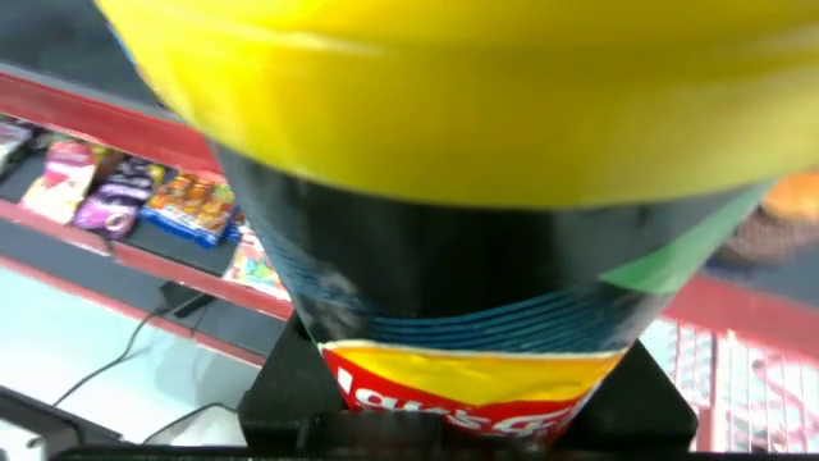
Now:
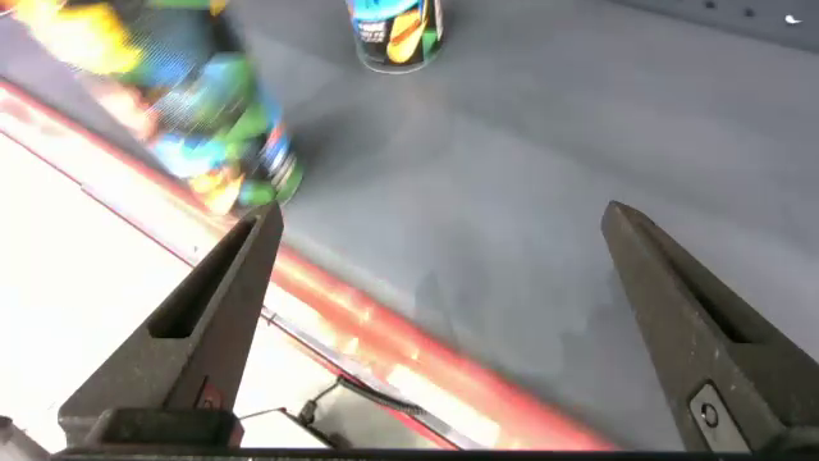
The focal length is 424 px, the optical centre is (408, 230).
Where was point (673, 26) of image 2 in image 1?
out of view
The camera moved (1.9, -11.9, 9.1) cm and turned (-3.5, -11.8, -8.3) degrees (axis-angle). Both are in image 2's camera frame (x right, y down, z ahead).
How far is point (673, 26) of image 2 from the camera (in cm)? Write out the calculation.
Same point in image 1: out of view, so can't triangulate
Depth ~ 31.0 cm
